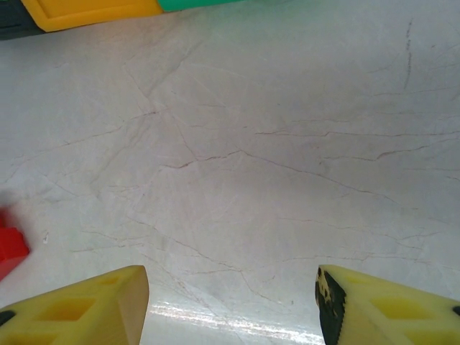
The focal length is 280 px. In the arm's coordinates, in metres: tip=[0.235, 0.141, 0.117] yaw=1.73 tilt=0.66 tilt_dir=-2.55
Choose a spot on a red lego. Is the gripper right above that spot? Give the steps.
Red lego: pixel (10, 248)
Where the gripper would land: (278, 243)
Gap right in the picture ≈ -0.239 m
Gap up in the picture ≈ -0.010 m
Picture right, in the arm's axes = (cos(yaw), sin(yaw)) = (cos(1.73), sin(1.73)) = (-0.159, 0.987)
Picture up, in the arm's axes = (-sin(yaw), cos(yaw)) = (-0.987, -0.159)
Move = gap right * picture right + gap up * picture up = -0.239 * (-0.159, 0.987) + (-0.010) * (-0.987, -0.159) = (0.048, -0.234) m
New position = tip + move = (0.235, 0.141) + (0.048, -0.234) = (0.283, -0.093) m
Length of the move = sqrt(0.048^2 + (-0.234)^2) = 0.239 m
Lined up (within 0.02 m)? 0.239 >= 0.02, so no
